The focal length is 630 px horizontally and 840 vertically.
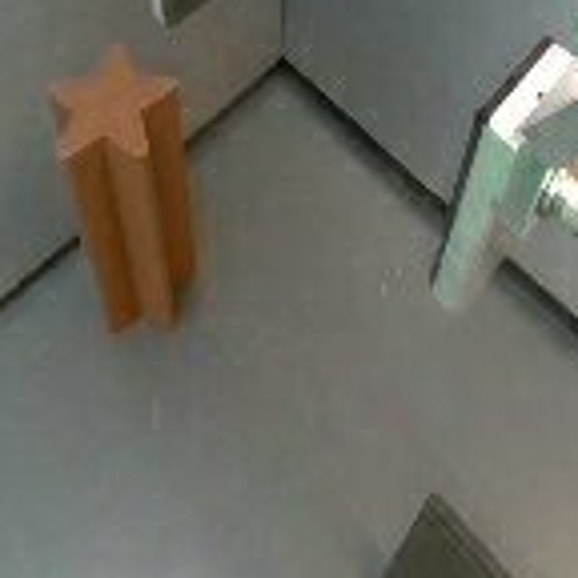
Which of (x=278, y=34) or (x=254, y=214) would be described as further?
(x=278, y=34)

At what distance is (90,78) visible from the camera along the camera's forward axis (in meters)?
0.260

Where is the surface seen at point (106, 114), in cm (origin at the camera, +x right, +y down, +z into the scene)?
(-7.5, -5.4, 25.1)

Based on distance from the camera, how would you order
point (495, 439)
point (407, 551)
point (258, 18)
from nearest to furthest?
1. point (407, 551)
2. point (495, 439)
3. point (258, 18)

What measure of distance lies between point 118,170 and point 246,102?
0.522ft

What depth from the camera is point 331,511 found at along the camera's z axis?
0.948 ft

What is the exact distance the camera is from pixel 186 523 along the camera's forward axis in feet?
0.932

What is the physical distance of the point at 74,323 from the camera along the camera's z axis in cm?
32.6

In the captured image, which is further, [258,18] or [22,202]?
[258,18]

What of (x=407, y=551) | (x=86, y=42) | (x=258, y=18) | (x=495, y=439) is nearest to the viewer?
(x=407, y=551)

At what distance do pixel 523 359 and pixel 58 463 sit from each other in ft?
0.763

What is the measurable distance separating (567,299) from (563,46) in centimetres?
9.8

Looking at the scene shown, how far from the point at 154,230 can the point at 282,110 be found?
150 millimetres

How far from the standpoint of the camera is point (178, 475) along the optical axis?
0.962 feet

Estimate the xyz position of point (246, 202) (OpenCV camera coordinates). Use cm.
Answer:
(-2.5, -3.8, 36.4)

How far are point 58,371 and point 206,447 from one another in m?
0.082

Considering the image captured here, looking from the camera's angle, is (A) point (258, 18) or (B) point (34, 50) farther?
(A) point (258, 18)

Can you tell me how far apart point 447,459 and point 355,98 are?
170 millimetres

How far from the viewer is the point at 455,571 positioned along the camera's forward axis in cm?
25.1

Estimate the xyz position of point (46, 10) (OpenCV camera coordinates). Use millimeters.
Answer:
(-128, -111, 321)

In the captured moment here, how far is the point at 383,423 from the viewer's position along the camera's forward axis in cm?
30.8

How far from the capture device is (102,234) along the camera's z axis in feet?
0.908

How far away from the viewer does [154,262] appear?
0.950 feet
